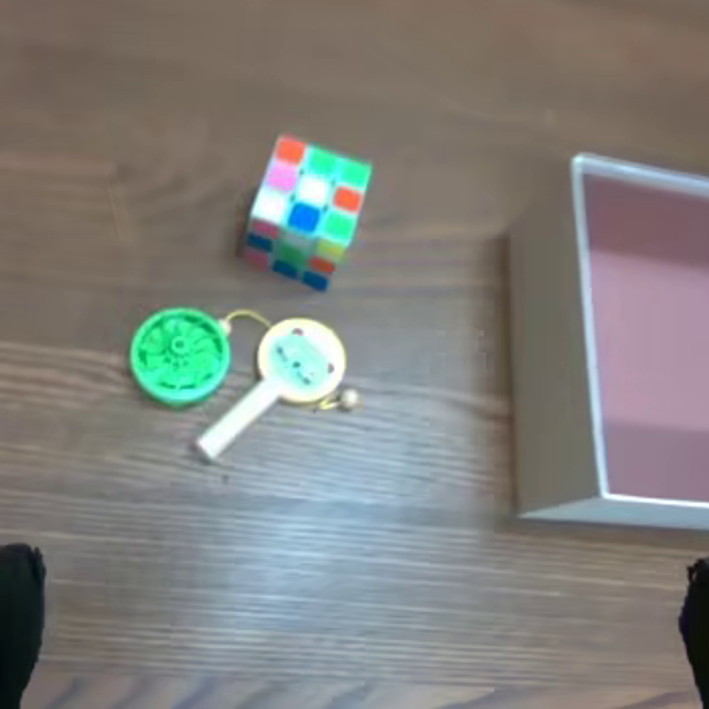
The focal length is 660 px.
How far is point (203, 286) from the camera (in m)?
0.389
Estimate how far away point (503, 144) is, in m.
0.482
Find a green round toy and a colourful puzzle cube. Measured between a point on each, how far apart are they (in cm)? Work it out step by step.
Green round toy: at (183, 343), depth ≈ 35.0 cm
Colourful puzzle cube: at (308, 201), depth ≈ 36.1 cm
Offset across the image ≈ 10.2 cm
Depth offset = 36.1 - 35.0 = 1.1 cm
Distance = √(offset across the image² + depth offset²) = √(10.2² + 1.1²) = 10.3 cm
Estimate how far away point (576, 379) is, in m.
0.337
